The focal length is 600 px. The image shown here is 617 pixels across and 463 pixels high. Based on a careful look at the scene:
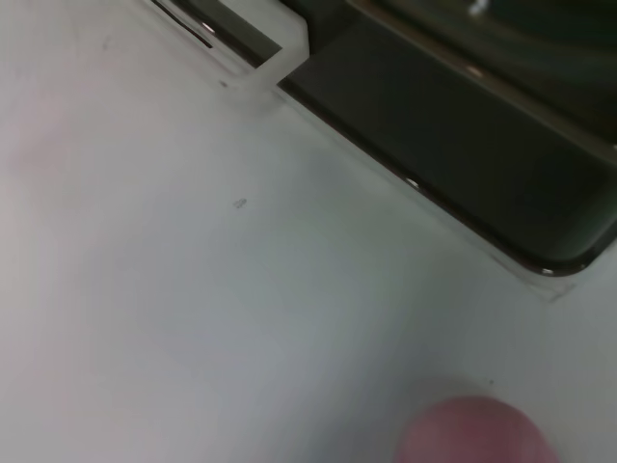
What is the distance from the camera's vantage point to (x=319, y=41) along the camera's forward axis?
8.66 inches

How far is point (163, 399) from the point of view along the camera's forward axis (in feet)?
0.799

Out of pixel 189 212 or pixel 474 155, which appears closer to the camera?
pixel 474 155

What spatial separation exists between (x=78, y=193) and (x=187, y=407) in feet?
0.354

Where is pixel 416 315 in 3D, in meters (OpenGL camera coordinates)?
(0.051, -0.037, -0.244)

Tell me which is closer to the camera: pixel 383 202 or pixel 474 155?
pixel 474 155

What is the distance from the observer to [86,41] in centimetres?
29.4

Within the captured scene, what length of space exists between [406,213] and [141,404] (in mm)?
136

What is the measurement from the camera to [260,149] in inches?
10.69

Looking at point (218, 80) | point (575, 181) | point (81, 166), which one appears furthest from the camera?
point (81, 166)

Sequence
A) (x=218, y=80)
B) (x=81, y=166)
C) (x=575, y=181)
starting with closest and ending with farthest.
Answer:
(x=575, y=181), (x=218, y=80), (x=81, y=166)

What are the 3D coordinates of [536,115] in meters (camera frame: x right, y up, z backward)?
(0.058, 0.026, -0.143)

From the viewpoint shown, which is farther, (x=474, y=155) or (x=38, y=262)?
(x=38, y=262)

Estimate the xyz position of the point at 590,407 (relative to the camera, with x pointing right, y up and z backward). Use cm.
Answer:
(11.1, -6.8, -22.5)

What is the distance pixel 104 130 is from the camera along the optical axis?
0.280m

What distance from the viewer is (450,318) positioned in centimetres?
24.3

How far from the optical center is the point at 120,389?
247 millimetres

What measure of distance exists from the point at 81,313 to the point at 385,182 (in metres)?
0.143

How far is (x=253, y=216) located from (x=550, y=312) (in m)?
0.128

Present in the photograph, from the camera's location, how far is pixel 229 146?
0.273 metres

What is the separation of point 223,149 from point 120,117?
2.03 inches

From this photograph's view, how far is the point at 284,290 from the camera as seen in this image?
0.830 ft

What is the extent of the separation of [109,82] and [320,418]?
18.1 centimetres
